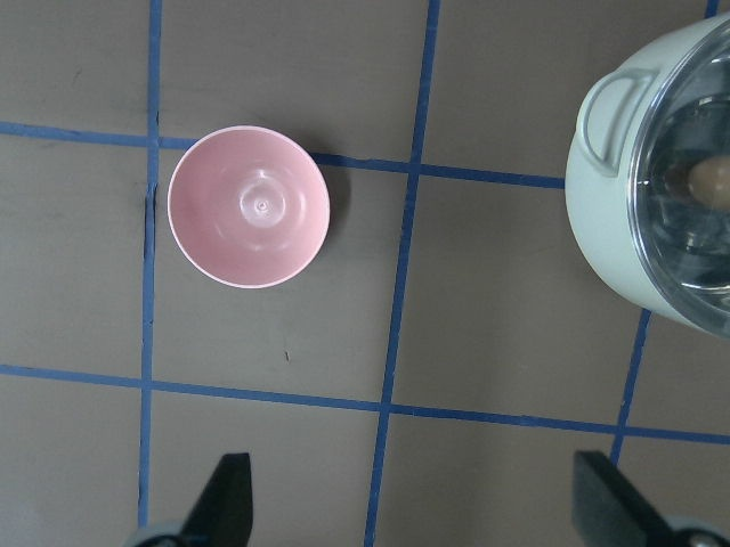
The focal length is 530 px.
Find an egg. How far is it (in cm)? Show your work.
Position in the image: (708, 181)
Edge pixels: (708, 158), (708, 206)
Size in pixels = 206 − 158 = 48 px
Physical size ≈ 3.9 cm
Distance from the camera = focal length × physical size / size in pixels = 530 × 3.9 / 48 = 43.1 cm
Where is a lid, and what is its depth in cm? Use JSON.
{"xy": [680, 165], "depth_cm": 43.3}
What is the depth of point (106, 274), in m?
0.505
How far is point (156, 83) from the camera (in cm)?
47.0
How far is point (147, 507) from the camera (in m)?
0.555
